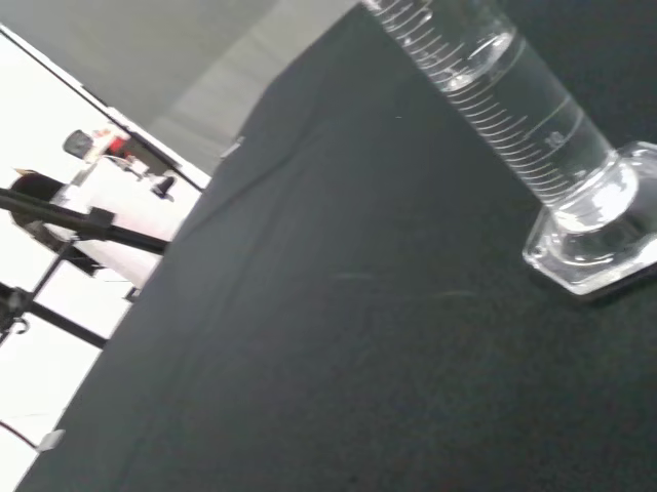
Question: Tell me if the graduated cylinder at (x=512, y=114) is beyond 79 mm from the camera.
Answer: yes

Question: Tell me if the surface at (x=633, y=55) is beyond 500 mm from the camera.
Answer: no

Question: Tell me if the surface at (x=375, y=121) is beyond 1000 mm from the camera.
Answer: no

Question: Tell me if the surface at (x=200, y=103) is beyond 1000 mm from the camera.
Answer: yes

Question: Tell me if the surface at (x=36, y=335) is beyond 5000 mm from the camera.
Answer: no

Question: Tell me if the surface at (x=193, y=85) is beyond 3000 mm from the camera.
Answer: no

Question: From this vantage point, how far off is the surface at (x=508, y=369)? In mm, please. Answer in a sentence.
Answer: The camera is 203 mm from the surface at (x=508, y=369).

